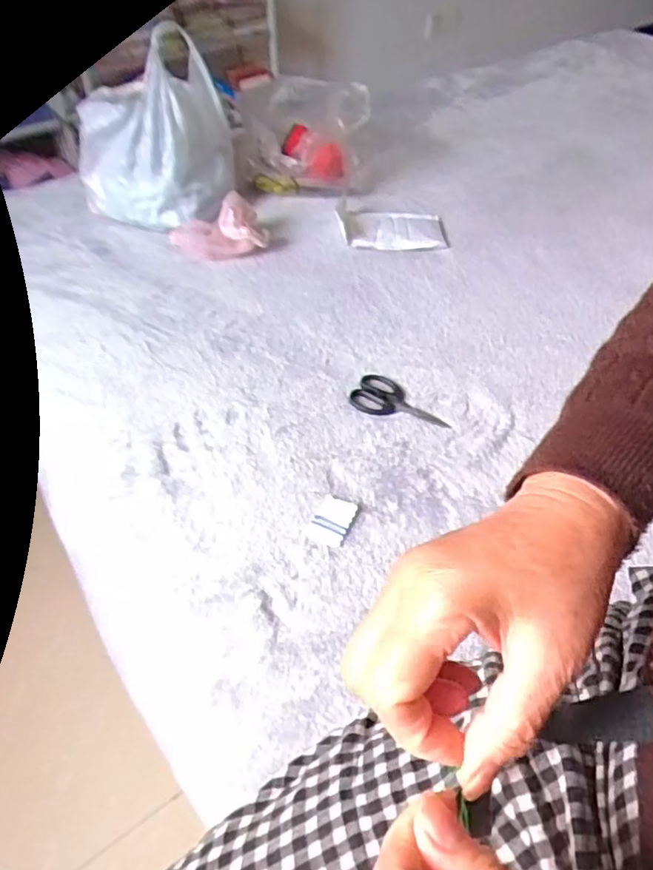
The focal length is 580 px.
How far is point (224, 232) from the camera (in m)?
0.833
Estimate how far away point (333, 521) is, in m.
0.543
